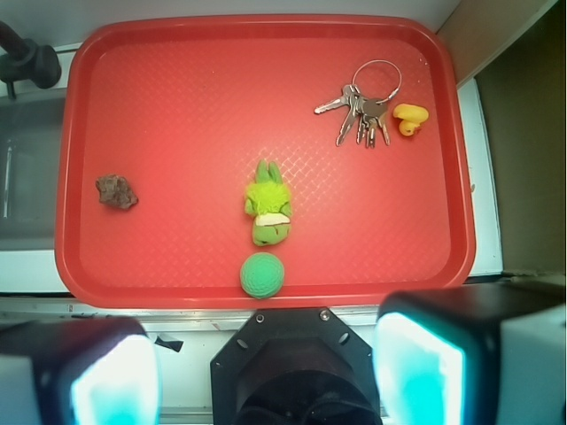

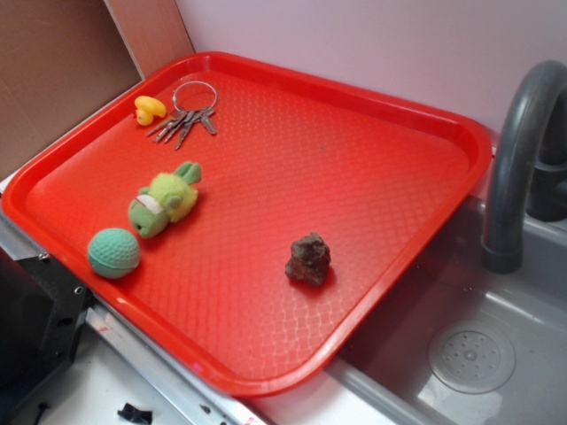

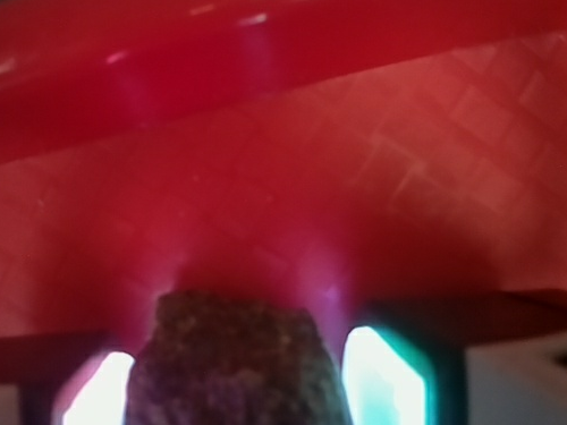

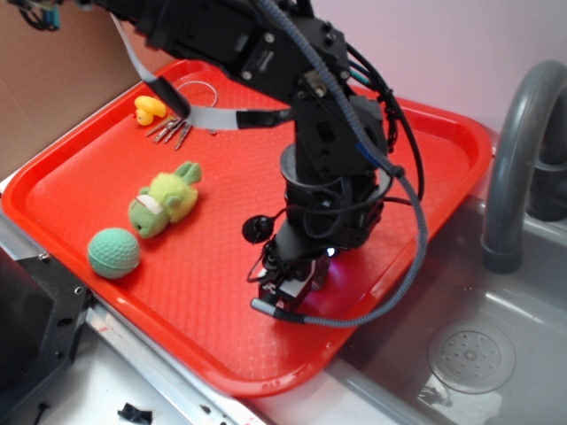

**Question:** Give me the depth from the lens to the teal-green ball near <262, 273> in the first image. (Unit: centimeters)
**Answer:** ~25.5 cm.

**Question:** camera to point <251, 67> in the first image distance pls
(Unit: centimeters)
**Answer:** ~30.2 cm.

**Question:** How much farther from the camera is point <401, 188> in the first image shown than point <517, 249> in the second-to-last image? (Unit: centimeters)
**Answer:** 21.9 cm.

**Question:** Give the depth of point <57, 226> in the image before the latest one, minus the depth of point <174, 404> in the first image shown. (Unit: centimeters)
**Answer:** -20.7 cm.

